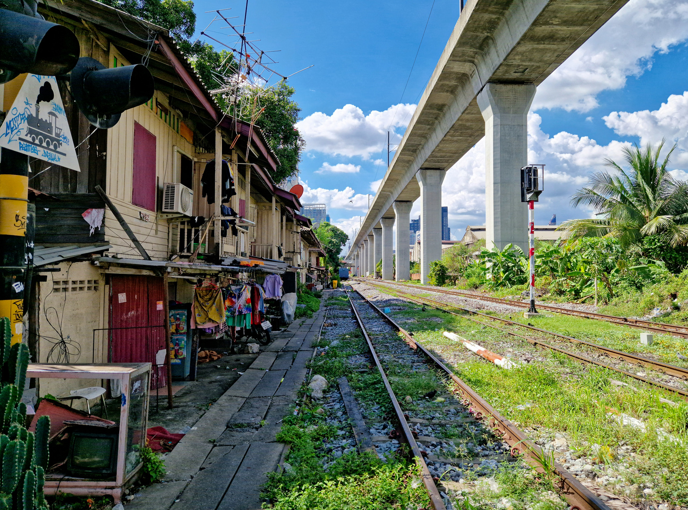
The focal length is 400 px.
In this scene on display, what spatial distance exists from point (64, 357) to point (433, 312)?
1436 cm

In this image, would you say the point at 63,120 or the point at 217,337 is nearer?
the point at 63,120

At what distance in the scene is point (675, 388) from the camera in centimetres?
607

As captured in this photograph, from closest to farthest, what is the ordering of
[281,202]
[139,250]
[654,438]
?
[654,438] → [139,250] → [281,202]

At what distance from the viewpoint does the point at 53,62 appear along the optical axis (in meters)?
2.35

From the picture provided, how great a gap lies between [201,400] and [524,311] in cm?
1240

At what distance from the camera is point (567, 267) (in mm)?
19953

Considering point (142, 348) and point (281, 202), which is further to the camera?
point (281, 202)

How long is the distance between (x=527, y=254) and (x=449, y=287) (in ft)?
37.5

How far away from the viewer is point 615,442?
4516mm

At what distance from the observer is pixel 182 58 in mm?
7270

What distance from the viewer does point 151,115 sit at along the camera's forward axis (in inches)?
314

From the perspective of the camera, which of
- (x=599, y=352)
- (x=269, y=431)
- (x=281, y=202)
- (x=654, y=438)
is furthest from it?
(x=281, y=202)

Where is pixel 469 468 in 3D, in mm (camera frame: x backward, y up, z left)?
(-4316, -2292, -1345)

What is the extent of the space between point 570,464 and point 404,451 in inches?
68.4

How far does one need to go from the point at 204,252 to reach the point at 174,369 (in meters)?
3.19

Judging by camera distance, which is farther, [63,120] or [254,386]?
[254,386]

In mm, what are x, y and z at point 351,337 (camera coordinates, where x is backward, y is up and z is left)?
(-13516, -2773, -254)

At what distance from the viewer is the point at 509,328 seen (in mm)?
12344

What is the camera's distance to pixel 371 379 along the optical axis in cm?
795

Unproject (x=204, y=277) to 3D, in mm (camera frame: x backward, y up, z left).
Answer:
(-9391, -524, 3268)

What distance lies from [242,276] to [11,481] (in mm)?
11979

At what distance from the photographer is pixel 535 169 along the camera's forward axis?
15.2m
